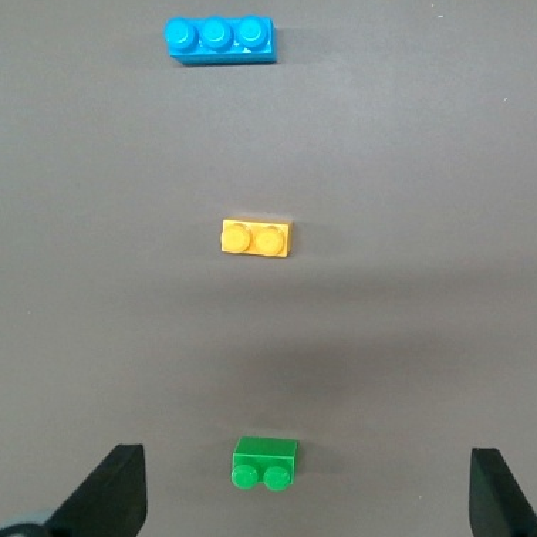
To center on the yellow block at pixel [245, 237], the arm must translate left.
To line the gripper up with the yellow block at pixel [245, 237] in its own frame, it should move 8.4 centimeters left and 4.4 centimeters up.
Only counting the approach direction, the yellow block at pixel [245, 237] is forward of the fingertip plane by 35.8 centimeters.
